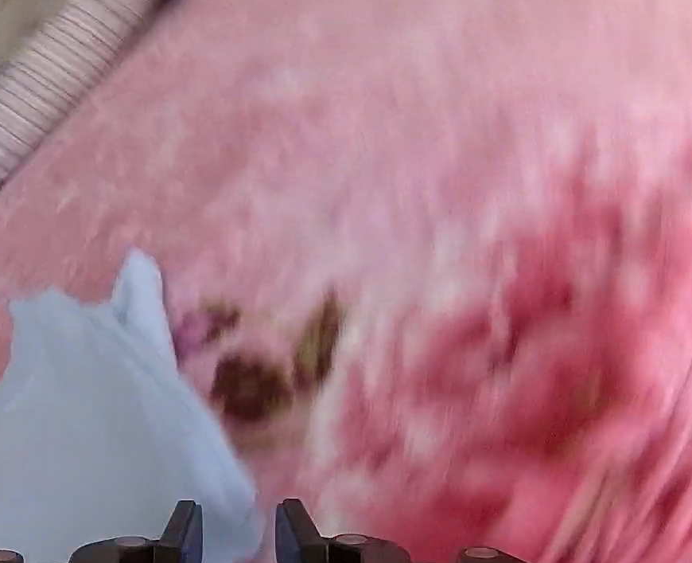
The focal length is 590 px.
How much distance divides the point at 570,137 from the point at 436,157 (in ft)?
0.216

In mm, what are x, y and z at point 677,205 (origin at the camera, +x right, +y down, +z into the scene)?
(120, -31, 190)

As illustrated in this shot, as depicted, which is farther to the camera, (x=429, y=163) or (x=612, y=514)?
(x=429, y=163)

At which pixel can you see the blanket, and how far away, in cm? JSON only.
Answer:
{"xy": [471, 99], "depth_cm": 29.1}

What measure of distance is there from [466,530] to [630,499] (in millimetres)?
51

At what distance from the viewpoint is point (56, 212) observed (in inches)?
21.82

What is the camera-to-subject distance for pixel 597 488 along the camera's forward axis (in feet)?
0.514

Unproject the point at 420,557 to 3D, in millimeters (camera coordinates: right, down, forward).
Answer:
(25, 80, 163)

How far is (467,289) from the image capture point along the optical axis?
0.705ft

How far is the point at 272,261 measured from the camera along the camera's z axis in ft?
0.952

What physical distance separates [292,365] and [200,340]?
0.065 meters

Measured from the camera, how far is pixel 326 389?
0.219 m

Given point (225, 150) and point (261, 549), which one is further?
point (225, 150)

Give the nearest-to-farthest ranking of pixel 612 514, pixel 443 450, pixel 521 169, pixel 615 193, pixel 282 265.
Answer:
1. pixel 612 514
2. pixel 443 450
3. pixel 615 193
4. pixel 521 169
5. pixel 282 265

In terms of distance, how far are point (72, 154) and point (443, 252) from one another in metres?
0.560

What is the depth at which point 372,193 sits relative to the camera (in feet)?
0.928

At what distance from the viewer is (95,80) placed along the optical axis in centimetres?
78.0

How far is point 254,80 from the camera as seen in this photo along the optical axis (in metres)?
0.480
